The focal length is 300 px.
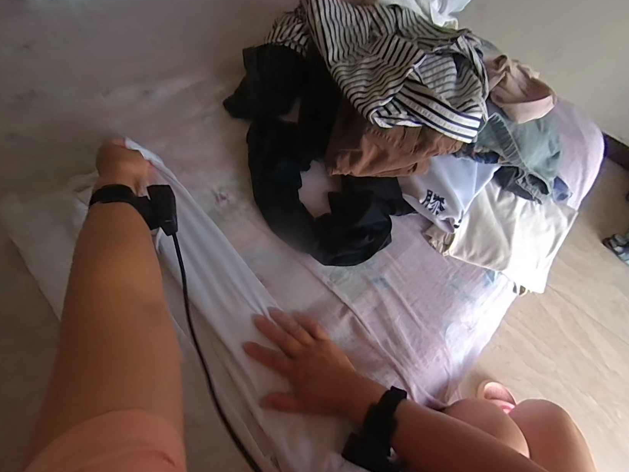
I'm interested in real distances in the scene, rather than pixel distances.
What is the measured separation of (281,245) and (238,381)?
21.4cm

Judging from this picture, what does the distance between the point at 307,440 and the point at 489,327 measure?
416 millimetres

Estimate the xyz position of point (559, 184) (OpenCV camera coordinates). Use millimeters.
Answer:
(492, -102, 601)

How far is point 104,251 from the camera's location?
27.6 cm

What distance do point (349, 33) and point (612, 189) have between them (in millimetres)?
1418

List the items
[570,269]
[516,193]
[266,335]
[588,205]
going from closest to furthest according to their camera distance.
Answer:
[266,335] < [516,193] < [570,269] < [588,205]

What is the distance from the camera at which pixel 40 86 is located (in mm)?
618

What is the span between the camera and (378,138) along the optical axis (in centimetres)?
44.5

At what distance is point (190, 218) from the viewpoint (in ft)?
1.620

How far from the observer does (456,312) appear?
483 millimetres

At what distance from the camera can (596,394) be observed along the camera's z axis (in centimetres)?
91.2

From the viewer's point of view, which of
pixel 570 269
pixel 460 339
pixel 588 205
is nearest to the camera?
pixel 460 339

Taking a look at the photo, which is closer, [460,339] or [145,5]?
[460,339]

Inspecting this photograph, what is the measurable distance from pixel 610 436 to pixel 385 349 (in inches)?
38.66

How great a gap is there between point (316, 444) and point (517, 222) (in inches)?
19.74

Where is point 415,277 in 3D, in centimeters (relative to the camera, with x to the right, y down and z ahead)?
(17.0, 7.1, 49.5)

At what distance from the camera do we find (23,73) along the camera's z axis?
633mm

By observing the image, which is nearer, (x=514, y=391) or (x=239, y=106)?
(x=239, y=106)

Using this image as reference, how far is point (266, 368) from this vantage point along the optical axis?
418mm

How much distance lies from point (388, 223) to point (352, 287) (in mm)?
128

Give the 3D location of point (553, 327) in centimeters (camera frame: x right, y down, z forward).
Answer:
(80.7, 30.9, 99.1)

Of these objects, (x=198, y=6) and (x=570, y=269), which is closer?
(x=198, y=6)

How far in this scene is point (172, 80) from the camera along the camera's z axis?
0.648 metres
